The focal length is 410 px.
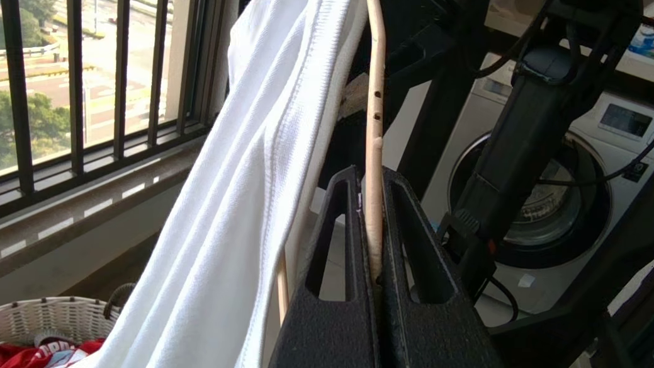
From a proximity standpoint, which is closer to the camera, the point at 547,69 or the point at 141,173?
the point at 547,69

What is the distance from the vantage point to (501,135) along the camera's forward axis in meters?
0.454

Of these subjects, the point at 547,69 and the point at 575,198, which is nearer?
the point at 547,69

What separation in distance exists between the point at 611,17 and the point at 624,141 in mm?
1073

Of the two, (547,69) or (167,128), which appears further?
(167,128)

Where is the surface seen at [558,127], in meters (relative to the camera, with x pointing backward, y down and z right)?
(-0.421, -0.058, 0.239)

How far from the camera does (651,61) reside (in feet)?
3.681

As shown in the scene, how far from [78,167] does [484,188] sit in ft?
3.195

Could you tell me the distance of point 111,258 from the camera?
45.14 inches

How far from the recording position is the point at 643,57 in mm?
1124

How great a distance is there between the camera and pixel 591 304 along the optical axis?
25.8 centimetres

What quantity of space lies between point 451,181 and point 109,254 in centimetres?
113.9

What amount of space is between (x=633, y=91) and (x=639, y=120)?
0.304 feet

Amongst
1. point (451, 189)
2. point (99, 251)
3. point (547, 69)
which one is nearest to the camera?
point (547, 69)

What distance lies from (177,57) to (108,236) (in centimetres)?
56.2

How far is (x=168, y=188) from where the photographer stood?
1.255 m

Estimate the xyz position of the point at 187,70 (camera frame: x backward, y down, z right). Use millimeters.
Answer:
(-1287, -354, -436)

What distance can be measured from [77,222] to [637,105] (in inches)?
60.87

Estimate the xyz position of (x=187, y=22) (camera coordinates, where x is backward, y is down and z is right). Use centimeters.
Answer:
(-121.1, -47.3, -41.1)

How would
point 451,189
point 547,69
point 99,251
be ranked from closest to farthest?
point 547,69
point 99,251
point 451,189

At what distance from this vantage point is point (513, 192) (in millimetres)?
460

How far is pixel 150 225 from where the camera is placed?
1256mm

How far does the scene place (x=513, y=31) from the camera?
48.49 inches
